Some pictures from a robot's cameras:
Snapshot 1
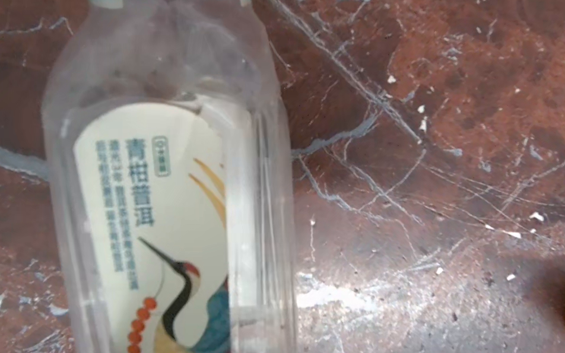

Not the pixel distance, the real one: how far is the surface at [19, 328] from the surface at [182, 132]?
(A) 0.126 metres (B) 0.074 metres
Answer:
(A) 0.126 metres
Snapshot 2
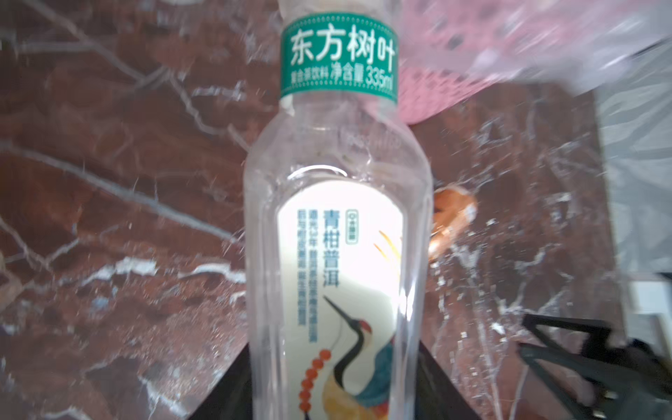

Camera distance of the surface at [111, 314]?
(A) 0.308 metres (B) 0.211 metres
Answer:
(B) 0.211 metres
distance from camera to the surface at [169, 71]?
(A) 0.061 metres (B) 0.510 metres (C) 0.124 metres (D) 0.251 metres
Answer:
(D) 0.251 metres
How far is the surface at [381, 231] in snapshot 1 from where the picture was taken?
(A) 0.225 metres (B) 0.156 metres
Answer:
(B) 0.156 metres
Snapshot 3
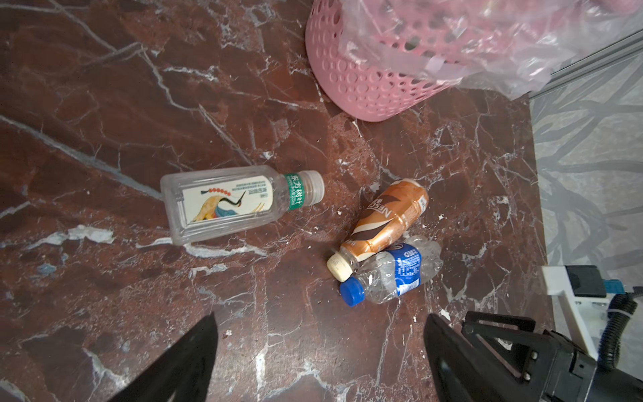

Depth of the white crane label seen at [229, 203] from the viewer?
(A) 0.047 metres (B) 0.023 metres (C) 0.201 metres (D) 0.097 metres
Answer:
(C) 0.201 metres
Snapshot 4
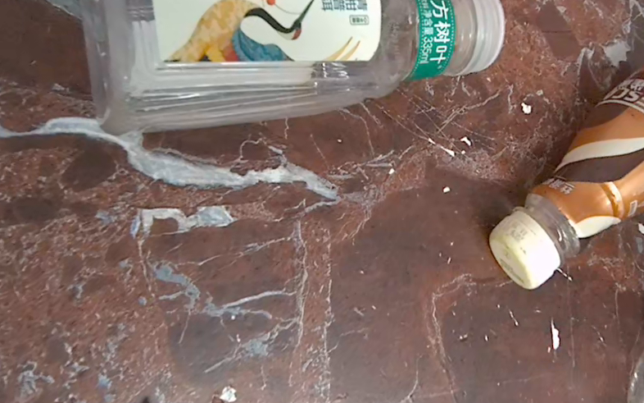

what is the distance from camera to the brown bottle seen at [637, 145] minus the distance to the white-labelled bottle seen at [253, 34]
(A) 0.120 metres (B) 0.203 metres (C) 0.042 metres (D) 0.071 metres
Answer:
(D) 0.071 metres
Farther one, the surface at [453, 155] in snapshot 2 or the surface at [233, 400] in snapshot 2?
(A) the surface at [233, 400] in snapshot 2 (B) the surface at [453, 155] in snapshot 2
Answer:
(B) the surface at [453, 155] in snapshot 2
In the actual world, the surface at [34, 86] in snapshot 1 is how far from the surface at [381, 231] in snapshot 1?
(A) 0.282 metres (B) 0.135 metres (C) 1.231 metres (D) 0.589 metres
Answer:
(B) 0.135 metres
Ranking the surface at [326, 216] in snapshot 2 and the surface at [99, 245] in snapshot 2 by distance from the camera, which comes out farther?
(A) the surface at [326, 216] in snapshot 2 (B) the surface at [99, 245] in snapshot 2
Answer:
(B) the surface at [99, 245] in snapshot 2
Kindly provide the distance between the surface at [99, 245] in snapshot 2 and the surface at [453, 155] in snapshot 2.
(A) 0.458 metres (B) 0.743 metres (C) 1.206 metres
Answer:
(A) 0.458 metres
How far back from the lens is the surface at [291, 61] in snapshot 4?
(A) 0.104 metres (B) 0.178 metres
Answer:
(B) 0.178 metres
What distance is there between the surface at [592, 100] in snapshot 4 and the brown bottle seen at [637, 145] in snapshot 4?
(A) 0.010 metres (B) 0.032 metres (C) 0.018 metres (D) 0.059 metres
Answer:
(D) 0.059 metres
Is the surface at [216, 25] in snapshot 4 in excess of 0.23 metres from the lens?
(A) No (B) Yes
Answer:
(A) No
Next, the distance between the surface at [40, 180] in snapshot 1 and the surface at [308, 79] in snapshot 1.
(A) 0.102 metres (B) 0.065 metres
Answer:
(A) 0.102 metres
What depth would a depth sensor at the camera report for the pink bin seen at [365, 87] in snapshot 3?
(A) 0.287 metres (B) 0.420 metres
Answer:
(A) 0.287 metres
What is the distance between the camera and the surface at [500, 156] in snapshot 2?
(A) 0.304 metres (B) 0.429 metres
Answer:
(B) 0.429 metres
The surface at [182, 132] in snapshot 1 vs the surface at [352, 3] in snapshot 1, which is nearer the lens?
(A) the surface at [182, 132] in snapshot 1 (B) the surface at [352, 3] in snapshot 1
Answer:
(A) the surface at [182, 132] in snapshot 1
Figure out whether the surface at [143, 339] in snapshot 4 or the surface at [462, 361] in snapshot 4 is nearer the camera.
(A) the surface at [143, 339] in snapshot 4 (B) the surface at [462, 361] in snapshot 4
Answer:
(A) the surface at [143, 339] in snapshot 4
